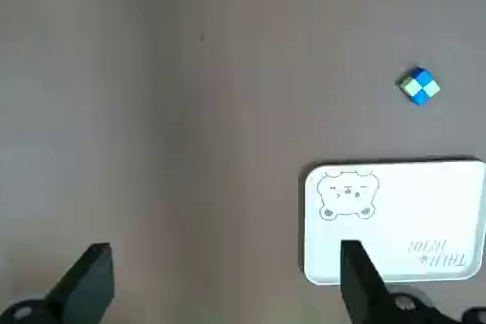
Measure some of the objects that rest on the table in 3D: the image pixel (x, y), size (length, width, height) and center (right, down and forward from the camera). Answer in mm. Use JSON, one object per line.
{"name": "blue and white cube", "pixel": [420, 85], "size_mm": [47, 44, 23], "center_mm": [263, -113, 563]}

